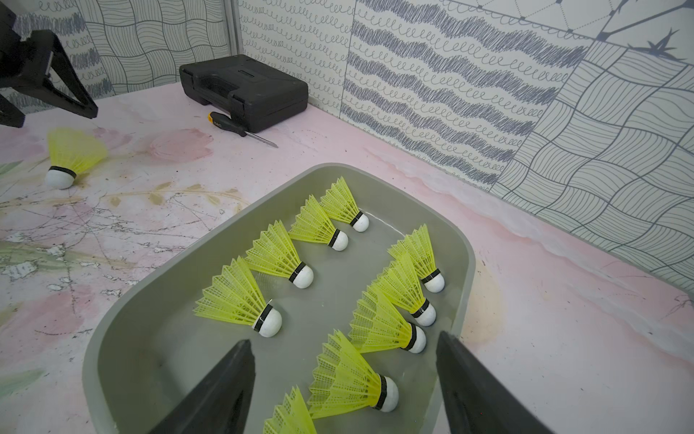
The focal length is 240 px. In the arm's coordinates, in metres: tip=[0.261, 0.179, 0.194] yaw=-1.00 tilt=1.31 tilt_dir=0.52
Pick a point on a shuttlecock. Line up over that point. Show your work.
Shuttlecock: pixel (348, 387)
Where the gripper would land: (312, 425)
Offset right in the picture ≈ 0.026 m
Offset up in the picture ≈ 0.022 m
Picture right, in the arm's axes = (cos(yaw), sin(yaw)) = (cos(-1.00), sin(-1.00)) = (0.540, -0.841)
Picture up, in the arm's axes = (-sin(yaw), cos(yaw)) = (0.841, 0.540)
Move = offset right × picture right + offset up × picture up = 0.026 × (0.540, -0.841) + 0.022 × (0.841, 0.540) = (0.033, -0.010) m
New position = tip + move = (0.261, 0.179) + (0.033, -0.010) = (0.294, 0.169) m
Distance to move = √(0.033² + (-0.010)²) = 0.034 m
Lined up already (within 0.02 m)? 0.034 ≥ 0.02, so no
